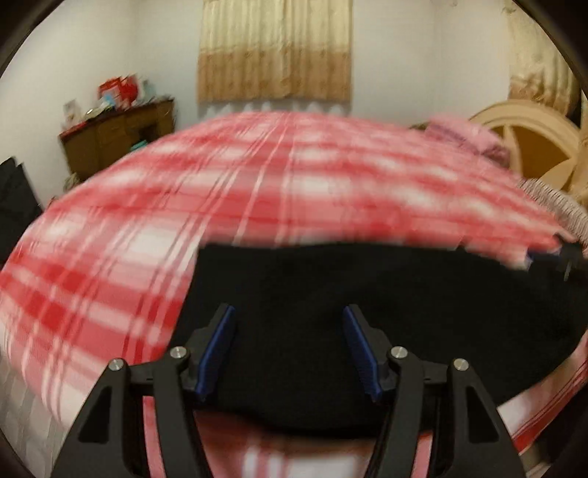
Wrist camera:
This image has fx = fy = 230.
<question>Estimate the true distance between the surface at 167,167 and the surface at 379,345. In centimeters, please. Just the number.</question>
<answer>39.4</answer>
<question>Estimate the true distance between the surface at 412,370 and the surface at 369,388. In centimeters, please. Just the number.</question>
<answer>1.7</answer>
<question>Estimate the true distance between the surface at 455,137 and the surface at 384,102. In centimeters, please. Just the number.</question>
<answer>111.4</answer>
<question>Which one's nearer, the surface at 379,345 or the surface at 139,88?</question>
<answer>surface at 379,345</answer>
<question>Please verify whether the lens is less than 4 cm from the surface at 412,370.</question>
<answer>No.</answer>
